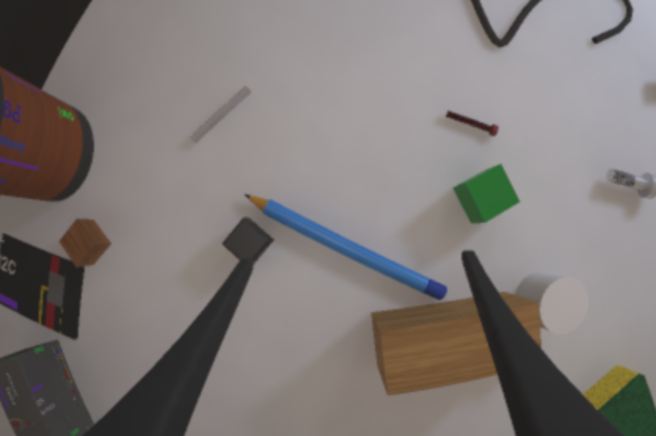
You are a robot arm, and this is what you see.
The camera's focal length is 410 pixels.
### From the jaws, how far left or right is the block near [440, 342]? (in mm) Just the number. Use signs: + is right.
37

### From the jaws, how far left or right is the block near [485, 195]? (in mm) Just the number. Count right as positive.
68

### From the jaws, how far left or right is the pen? (in mm) Just the number. Count right as positive.
-10

### From the jaws, how far left or right is the bolt near [473, 123]? (in mm) Just the number. Use signs: + is right.
67

### From the jaws, how far left or right is the cube near [85, 242]? (in mm) Just the number. Count right as positive.
-170

### From the jaws, how far left or right is the bolt near [642, 184]? (in mm) Just the number. Use signs: + is right.
198

### State the lateral offset of the driver bit with respect to the gripper tips. (in mm) Just the number. Positive means right.
-89

### my fingertips and the block near [247, 240], less than 60 mm apart? (yes/no)
No.

